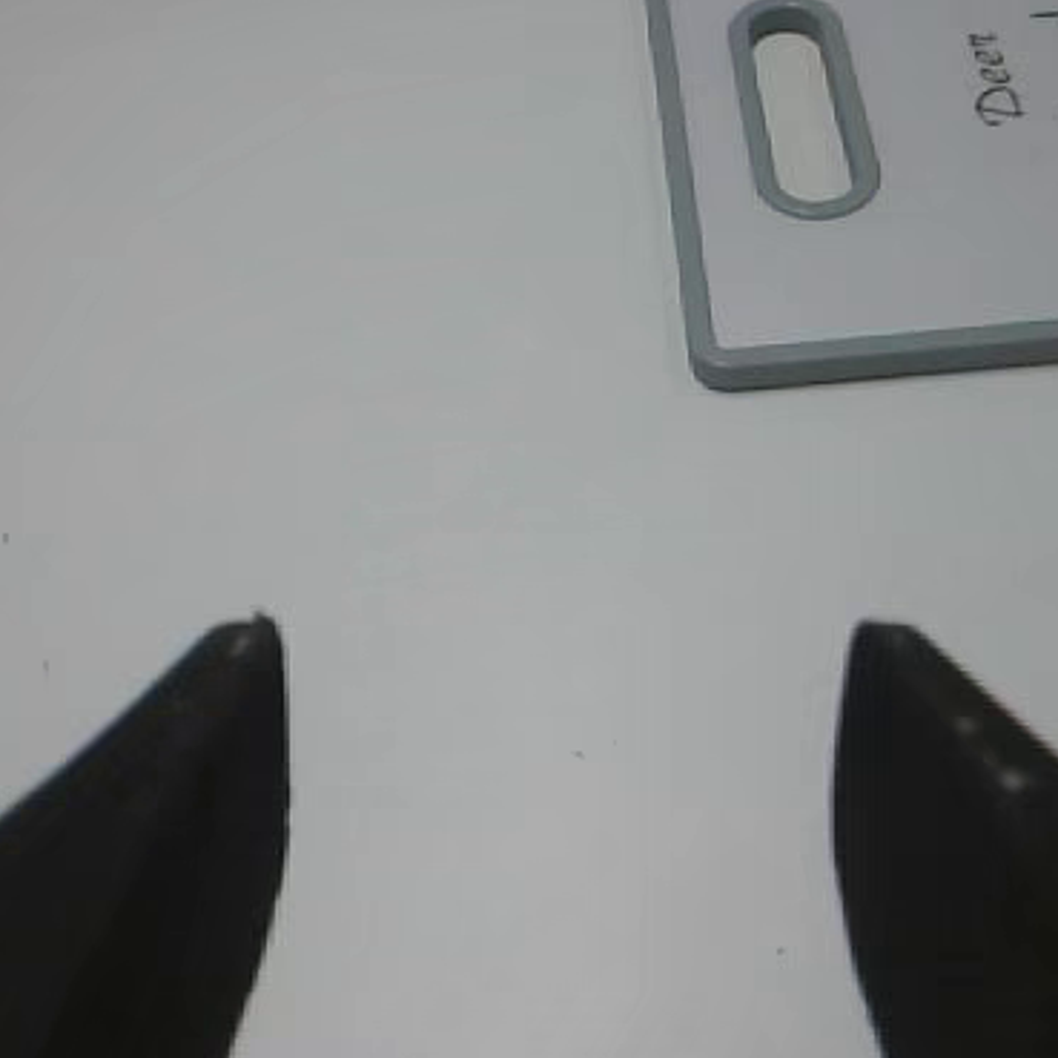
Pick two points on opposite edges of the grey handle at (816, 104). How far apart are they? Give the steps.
Real size ≈ 3.9 cm
Edges: (744, 120), (858, 95)
Size in pixels = √((858 - 744)² + (120 - 95)²) = 117 px
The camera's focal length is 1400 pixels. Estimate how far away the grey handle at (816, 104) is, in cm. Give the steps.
Distance = focal length · real size / size in pixels = 1400 · 3.9 / 117 = 46.7 cm
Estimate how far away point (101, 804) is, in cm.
8.7
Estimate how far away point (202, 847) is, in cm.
9.5
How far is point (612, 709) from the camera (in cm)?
35.4
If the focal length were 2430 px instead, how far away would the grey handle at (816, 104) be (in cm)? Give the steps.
Distance = focal length · real size / size in pixels = 2430 · 3.9 / 117 = 81.0 cm
